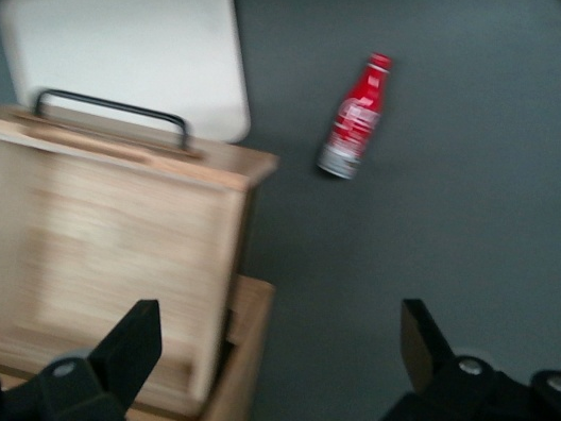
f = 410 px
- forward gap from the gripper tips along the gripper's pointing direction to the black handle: 27.4 cm
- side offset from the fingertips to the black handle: Left 26.3 cm
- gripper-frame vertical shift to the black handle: Up 8.4 cm
